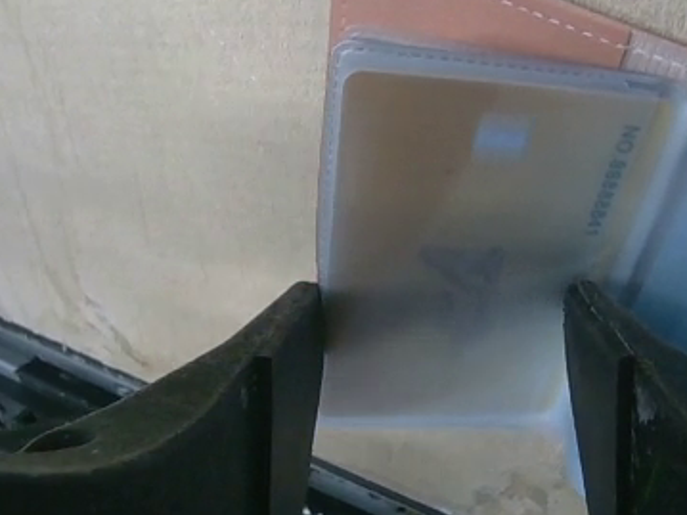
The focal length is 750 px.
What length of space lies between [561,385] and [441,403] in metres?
0.03

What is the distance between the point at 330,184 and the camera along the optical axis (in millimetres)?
125

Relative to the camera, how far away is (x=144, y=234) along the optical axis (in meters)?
0.26

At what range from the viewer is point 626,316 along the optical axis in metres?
0.12

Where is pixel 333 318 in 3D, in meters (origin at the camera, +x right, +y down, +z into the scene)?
(-0.002, 0.012, 0.146)

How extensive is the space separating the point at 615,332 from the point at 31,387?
388 millimetres

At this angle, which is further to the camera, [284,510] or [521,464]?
[521,464]

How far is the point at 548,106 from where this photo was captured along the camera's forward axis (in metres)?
0.12

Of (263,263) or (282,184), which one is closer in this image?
(282,184)

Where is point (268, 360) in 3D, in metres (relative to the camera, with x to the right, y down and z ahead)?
(-0.010, 0.014, 0.104)

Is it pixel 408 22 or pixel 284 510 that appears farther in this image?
pixel 408 22

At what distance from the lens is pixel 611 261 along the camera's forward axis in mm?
134

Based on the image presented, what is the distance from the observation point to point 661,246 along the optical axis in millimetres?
127

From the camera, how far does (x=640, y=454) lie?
8.5cm

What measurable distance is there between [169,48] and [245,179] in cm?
3.9

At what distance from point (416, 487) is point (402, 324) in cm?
10.6

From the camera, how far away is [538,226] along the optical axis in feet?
0.43

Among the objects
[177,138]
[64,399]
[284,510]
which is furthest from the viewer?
[64,399]

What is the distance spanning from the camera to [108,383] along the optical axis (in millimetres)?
376

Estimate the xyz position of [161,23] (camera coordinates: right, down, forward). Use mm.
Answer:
(-46, -59, 196)

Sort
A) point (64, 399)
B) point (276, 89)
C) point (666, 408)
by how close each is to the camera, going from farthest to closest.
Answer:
point (64, 399), point (276, 89), point (666, 408)

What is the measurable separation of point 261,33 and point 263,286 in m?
0.08

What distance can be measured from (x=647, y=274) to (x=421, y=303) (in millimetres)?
42
